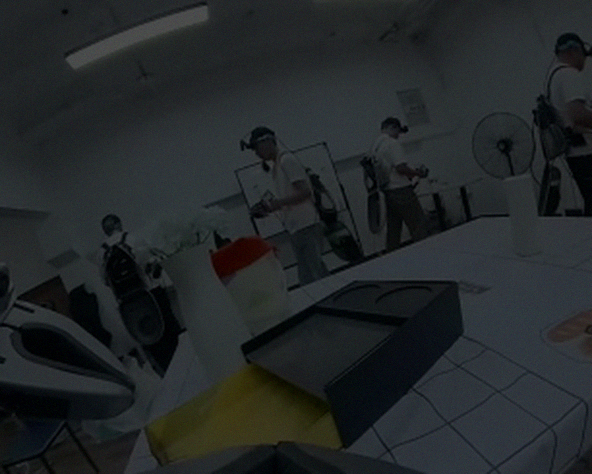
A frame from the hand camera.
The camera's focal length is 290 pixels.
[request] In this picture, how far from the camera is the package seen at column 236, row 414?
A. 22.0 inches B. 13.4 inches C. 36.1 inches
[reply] B. 13.4 inches
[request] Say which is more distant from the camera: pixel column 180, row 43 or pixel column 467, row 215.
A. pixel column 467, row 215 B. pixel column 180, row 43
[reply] A. pixel column 467, row 215
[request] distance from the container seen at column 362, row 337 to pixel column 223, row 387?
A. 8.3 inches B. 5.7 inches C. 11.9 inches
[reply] A. 8.3 inches
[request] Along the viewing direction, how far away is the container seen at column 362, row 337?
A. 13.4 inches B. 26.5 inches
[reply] A. 13.4 inches
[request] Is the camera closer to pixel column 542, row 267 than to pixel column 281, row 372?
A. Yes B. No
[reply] B. No
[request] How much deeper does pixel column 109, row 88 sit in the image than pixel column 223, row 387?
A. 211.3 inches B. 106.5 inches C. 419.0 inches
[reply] B. 106.5 inches
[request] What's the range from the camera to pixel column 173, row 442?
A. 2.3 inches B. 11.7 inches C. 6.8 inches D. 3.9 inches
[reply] B. 11.7 inches
